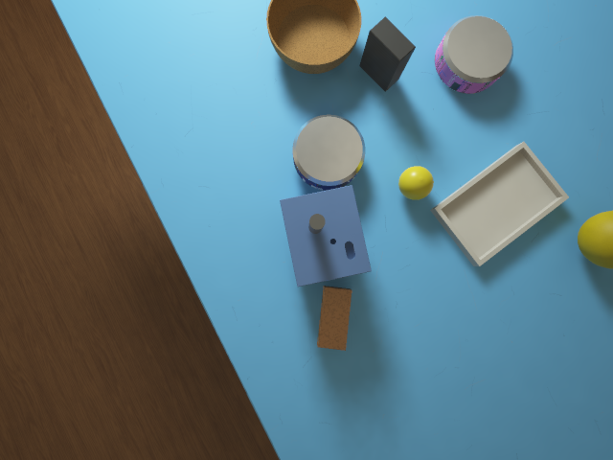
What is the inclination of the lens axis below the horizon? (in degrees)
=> 85
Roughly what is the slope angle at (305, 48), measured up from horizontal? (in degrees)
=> 0
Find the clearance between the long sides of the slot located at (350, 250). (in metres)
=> 0.01
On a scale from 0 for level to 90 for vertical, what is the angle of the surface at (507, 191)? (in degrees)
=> 0
